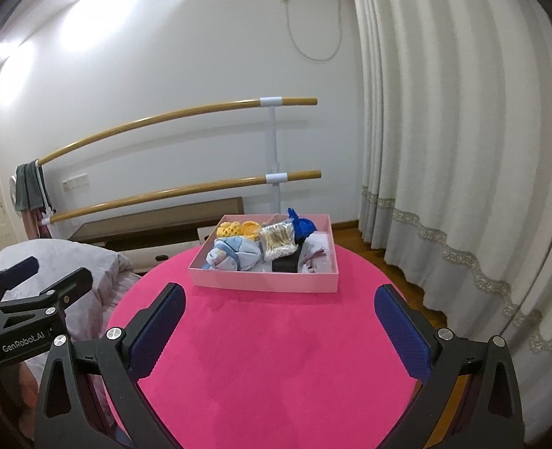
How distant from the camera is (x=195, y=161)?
1.446m

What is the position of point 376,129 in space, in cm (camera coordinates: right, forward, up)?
(61.3, 119.4, 57.6)

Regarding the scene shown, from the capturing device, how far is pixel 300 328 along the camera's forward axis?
0.329 m

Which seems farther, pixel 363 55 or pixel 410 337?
pixel 363 55

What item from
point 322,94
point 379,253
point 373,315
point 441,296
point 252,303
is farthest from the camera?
point 379,253

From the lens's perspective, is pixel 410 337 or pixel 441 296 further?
pixel 441 296

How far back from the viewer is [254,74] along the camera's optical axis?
4.013ft

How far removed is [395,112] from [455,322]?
1.202 m

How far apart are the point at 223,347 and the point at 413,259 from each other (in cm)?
124.3

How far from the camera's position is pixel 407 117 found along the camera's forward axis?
92.7 cm

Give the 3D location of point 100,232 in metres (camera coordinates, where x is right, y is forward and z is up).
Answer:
(-1.261, 1.266, -0.064)

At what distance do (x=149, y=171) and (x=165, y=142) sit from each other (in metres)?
0.246

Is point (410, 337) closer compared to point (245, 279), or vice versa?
point (410, 337)

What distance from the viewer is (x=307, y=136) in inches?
59.34

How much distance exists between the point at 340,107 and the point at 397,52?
623 mm

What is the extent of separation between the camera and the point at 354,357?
270mm

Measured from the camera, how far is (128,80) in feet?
3.422

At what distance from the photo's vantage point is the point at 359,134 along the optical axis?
5.064ft

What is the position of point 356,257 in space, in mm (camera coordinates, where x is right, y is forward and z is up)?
(178, 475, -74)

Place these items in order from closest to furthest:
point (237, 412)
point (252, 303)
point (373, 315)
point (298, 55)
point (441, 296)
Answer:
point (237, 412)
point (373, 315)
point (252, 303)
point (441, 296)
point (298, 55)

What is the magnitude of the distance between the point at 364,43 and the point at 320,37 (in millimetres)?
319

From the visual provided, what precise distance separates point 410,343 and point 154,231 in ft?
4.849

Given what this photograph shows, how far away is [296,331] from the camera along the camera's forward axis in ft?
1.060
